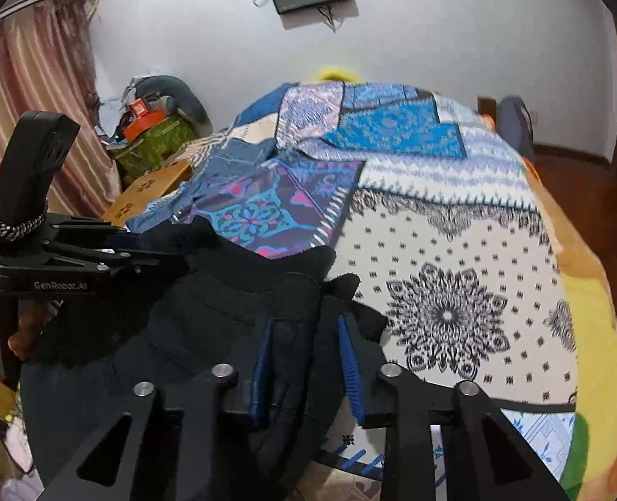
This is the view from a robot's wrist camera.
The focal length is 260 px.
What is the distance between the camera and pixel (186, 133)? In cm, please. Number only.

151.0

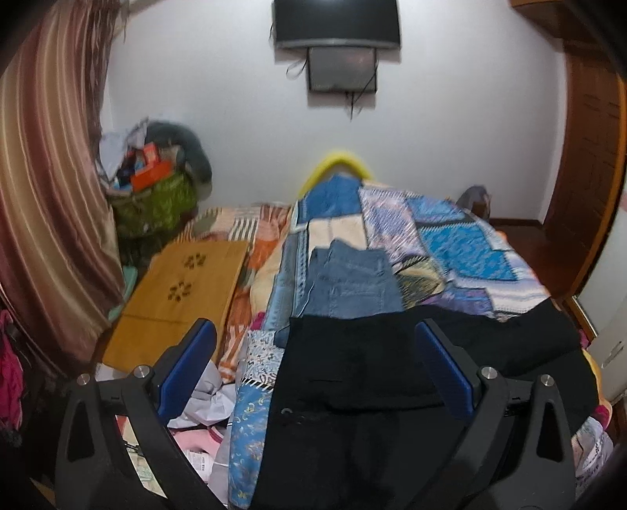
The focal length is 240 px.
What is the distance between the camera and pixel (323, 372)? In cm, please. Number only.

32.2

